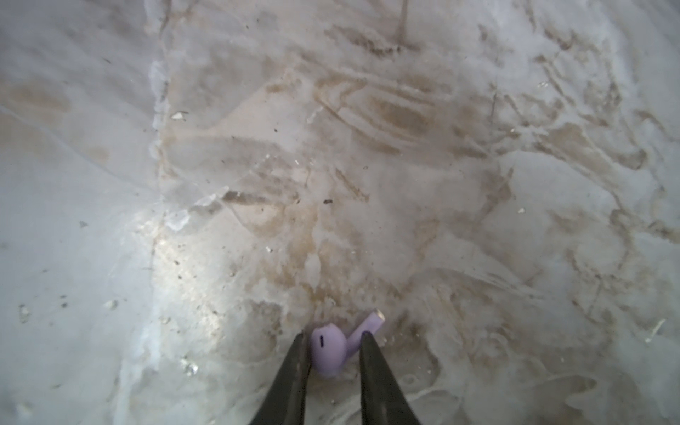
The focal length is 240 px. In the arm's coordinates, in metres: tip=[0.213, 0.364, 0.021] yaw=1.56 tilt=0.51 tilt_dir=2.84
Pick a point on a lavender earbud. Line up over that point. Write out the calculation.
Lavender earbud: at (334, 349)
Going straight down, the gripper lands at: (332, 346)
Offset right in the image ≈ 0.001 m
Offset up in the image ≈ -0.001 m
Image right, in the arm's axes = (cos(yaw), sin(yaw)) = (cos(1.56), sin(1.56)) = (0.011, 1.000)
Image up, in the arm's axes = (-sin(yaw), cos(yaw)) = (-1.000, 0.011)
Move = offset right × image right + offset up × image up = 0.001 × (0.011, 1.000) + (-0.001) × (-1.000, 0.011) = (0.001, 0.001) m
New position = tip + move = (0.213, 0.364) + (0.001, 0.001) = (0.214, 0.365) m
Length of the move = √(0.001² + 0.001²) = 0.001 m
Lined up before moving (within 0.02 m)? 0.001 < 0.02, so yes
